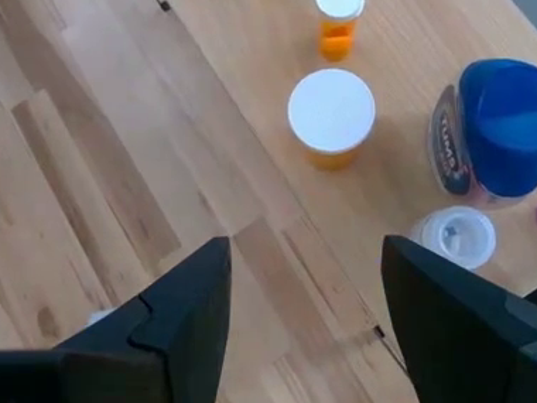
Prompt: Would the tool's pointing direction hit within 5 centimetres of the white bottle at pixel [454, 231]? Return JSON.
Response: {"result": false}

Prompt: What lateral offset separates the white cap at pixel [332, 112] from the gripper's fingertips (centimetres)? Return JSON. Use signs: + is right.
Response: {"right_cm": 2.1}

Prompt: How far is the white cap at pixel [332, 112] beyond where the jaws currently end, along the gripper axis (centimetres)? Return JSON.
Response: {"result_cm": 13.8}

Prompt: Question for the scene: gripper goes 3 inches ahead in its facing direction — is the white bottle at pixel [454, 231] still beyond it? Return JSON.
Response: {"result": true}

